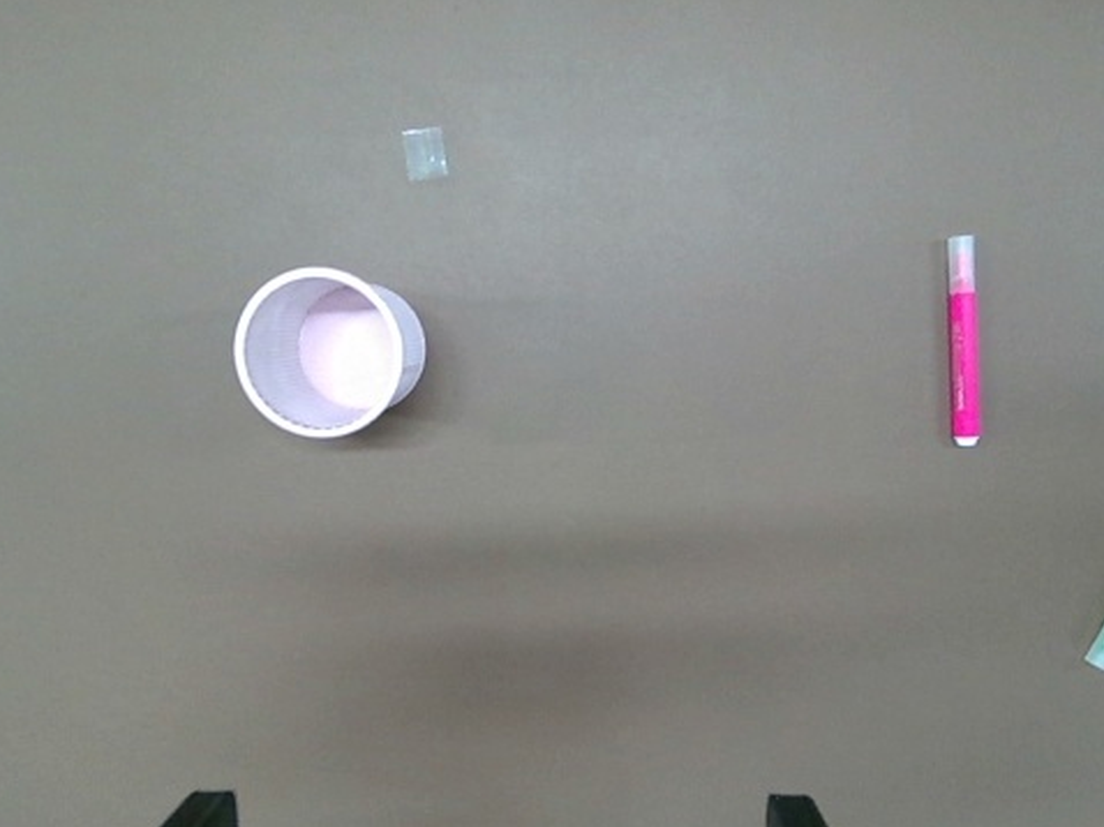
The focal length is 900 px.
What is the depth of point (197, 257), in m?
0.563
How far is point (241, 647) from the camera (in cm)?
60.5
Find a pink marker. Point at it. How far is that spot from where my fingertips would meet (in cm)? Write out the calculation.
Where the fingertips would meet: pixel (505, 815), depth ≈ 16.4 cm
Pink marker: pixel (961, 246), depth ≈ 55.7 cm
Ahead = object depth − fingertip depth = 55.7 − 16.4 = 39.3 cm
Right of the fingertips ≈ 26.1 cm
Down from the fingertips ≈ -20.6 cm
Distance = √(ahead² + right² + down²) = √(39.3² + 26.1² + (-20.6)²) = 51.5 cm
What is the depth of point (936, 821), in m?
0.624
